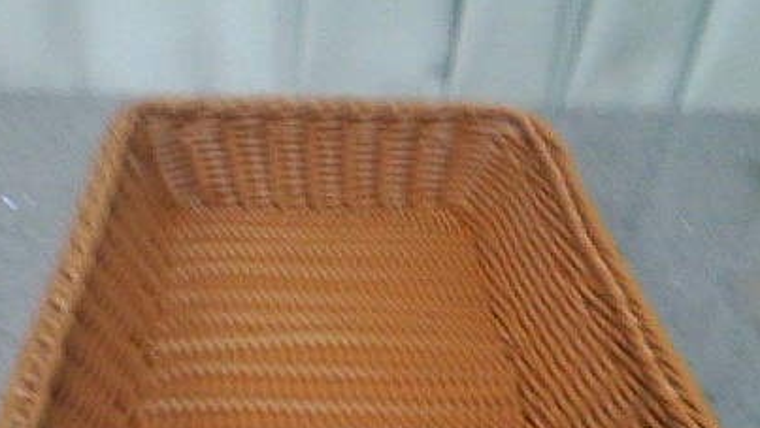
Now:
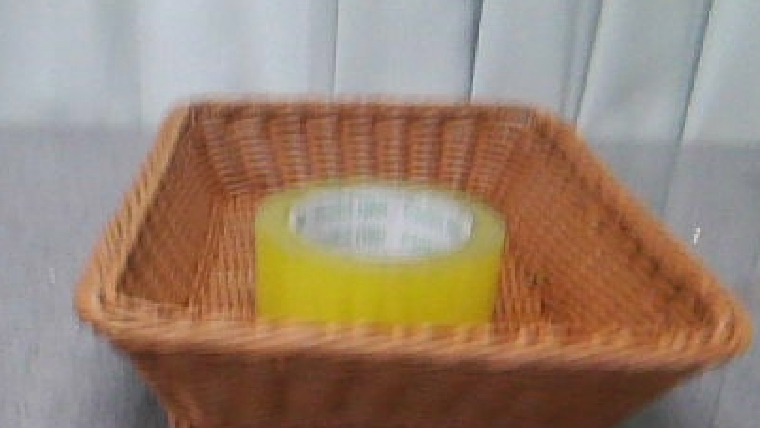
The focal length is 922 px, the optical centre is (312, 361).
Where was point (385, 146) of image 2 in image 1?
[355, 151]
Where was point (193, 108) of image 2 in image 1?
[140, 110]
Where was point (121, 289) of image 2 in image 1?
out of view
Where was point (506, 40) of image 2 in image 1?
out of view
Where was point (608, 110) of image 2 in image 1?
[603, 69]
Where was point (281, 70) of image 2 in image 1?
[242, 25]
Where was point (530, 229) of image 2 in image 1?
[511, 272]
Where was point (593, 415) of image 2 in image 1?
out of view
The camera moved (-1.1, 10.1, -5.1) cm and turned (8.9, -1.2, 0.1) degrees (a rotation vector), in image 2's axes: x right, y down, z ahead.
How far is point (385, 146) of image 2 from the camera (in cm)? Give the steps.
Match in image 1: (355, 151)
Lens distortion: small
With the camera's turn undone = (355, 151) rotated by (-8.9, 1.2, -0.1) degrees = (373, 297)
Shift in y = 297 - 146 = 151 px
Pixels from centre = 297 - 361 = -64 px
Depth = (focal length * move down - pixels from centre * move ahead) / shift = (922 * 10.1 - (-64) * (-5.1)) / 151 = (9312.2 - 326.4) / 151 = 8985.8 / 151 = 59.5 cm
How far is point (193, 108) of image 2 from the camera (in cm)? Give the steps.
Match in image 1: (140, 110)
Lens distortion: small
With the camera's turn undone = (140, 110) rotated by (-8.9, 1.2, -0.1) degrees = (164, 260)
Shift in y = 260 - 108 = 152 px
Pixels from centre = 260 - 361 = -101 px
Depth = (focal length * move down - pixels from centre * move ahead) / shift = (922 * 10.1 - (-101) * (-5.1)) / 152 = (9312.2 - 515.1) / 152 = 8797.1 / 152 = 57.9 cm
